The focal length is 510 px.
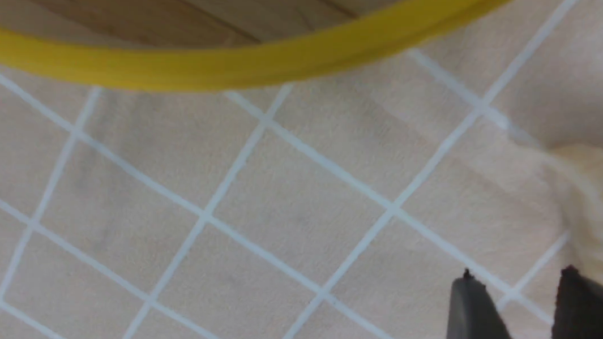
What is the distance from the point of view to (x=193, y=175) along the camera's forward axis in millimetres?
167

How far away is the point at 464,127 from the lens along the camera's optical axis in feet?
0.494

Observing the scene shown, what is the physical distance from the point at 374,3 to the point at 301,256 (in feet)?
0.271

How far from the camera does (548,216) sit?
0.156 meters

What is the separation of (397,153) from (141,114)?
0.080 m

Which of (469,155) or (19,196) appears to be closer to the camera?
(469,155)

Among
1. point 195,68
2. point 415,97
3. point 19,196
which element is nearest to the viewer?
point 195,68

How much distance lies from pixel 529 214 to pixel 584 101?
0.119ft

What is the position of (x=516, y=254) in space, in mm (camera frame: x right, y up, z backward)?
(68, -27, -161)

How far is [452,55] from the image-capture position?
0.473 ft

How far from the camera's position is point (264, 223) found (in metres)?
0.170

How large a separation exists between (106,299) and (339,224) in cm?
9.2

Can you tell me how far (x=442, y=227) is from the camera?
162mm

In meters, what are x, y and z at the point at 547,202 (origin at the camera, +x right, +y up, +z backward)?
(0.074, -0.010, -0.155)

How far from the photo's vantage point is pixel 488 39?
141mm

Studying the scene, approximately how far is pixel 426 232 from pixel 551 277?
4.2cm

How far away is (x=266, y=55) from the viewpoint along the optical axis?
0.111m

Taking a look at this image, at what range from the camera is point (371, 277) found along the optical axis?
17.1 centimetres

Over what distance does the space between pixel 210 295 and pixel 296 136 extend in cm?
6.7

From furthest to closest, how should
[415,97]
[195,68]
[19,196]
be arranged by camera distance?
[19,196], [415,97], [195,68]

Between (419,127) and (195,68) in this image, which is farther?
(419,127)

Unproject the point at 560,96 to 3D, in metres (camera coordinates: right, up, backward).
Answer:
(0.072, 0.020, -0.144)

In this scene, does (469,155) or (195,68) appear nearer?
(195,68)
